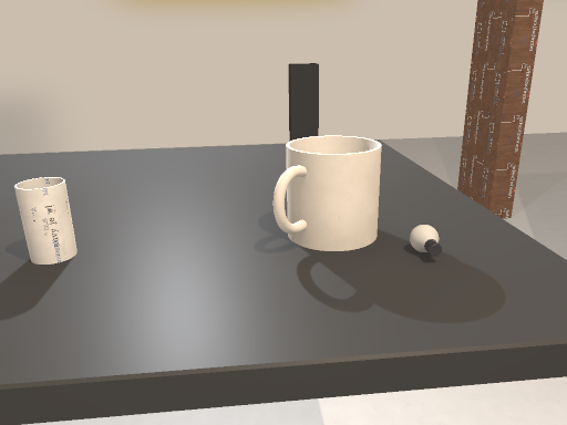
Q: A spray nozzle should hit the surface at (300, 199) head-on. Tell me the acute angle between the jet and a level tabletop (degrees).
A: 0
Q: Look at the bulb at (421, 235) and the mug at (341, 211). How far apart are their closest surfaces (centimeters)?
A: 3.5
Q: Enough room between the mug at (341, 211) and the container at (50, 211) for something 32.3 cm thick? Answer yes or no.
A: no
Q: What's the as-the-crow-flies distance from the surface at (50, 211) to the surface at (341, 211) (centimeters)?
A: 25.6
